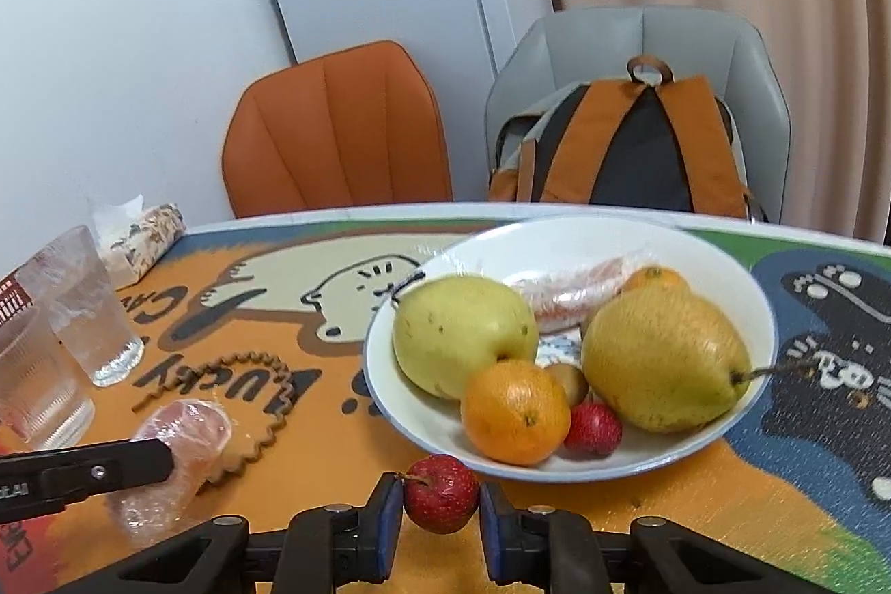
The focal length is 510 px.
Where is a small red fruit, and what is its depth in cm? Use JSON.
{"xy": [438, 485], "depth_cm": 13.4}
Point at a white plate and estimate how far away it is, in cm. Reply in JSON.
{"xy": [567, 241], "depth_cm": 31.3}
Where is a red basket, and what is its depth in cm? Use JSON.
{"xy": [10, 303], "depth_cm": 47.6}
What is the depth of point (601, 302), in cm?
26.9
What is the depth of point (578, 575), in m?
0.072
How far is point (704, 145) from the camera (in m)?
0.522
